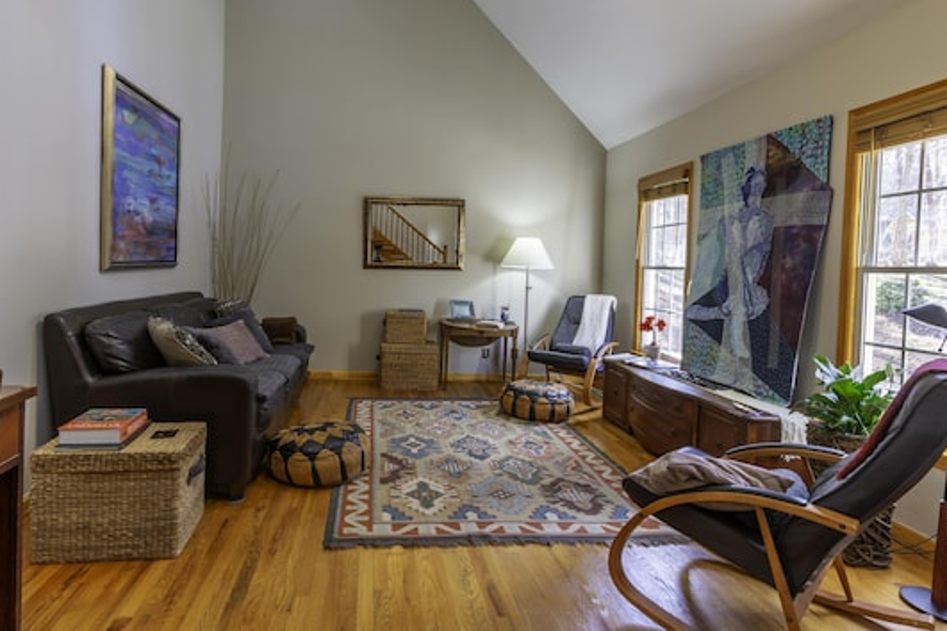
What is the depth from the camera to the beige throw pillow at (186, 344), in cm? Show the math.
Opposite edges: (149, 319), (217, 364)
True span across the view ≈ 42.9 cm
Apparent span = √((217 - 149)² + (364 - 319)²) = 82 px
Focal length ≈ 500 px
Depth = focal length · true span / apparent span = 500 · 42.9 / 82 = 261.6 cm
